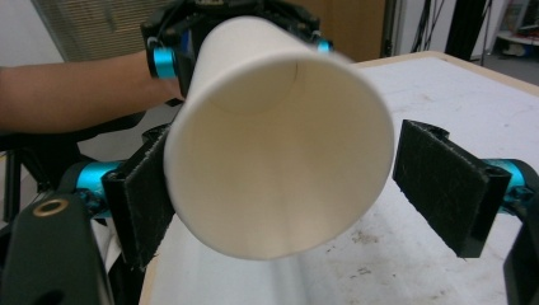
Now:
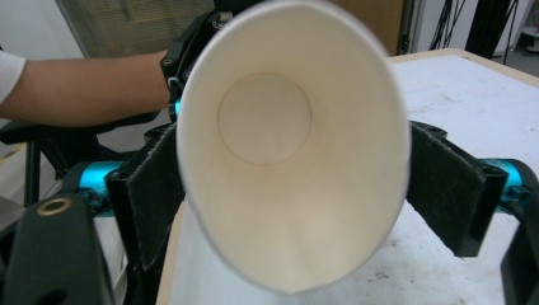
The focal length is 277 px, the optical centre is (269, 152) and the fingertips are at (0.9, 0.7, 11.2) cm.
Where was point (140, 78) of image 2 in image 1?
[122, 76]
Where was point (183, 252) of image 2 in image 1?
[165, 257]
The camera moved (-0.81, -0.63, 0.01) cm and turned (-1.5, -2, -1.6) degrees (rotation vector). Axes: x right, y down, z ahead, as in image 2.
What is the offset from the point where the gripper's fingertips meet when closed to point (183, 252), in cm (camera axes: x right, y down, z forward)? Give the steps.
Match in image 1: (165, 257)
Lens distortion: small
Corrected for the turn = (165, 257) rotated by (1.5, 2, 1.6) degrees = (174, 245)
Shift in x = 174 - 183 = -9 px, too small to triangulate
Depth ~ 24.6 cm
Right of the camera = (x - centre x) * depth / focal length = (183 - 269) * 24.6 / 277 = -7.6 cm
Down from the camera = (y - centre y) * depth / focal length = (252 - 152) * 24.6 / 277 = 8.9 cm
From the fingertips = (right, down, depth) - fingertips = (-7.6, 8.9, 24.6) - (0.9, 0.7, 11.2) = (-8.5, 8.2, 13.4) cm
If I closed now, would that point be between the fingertips? no
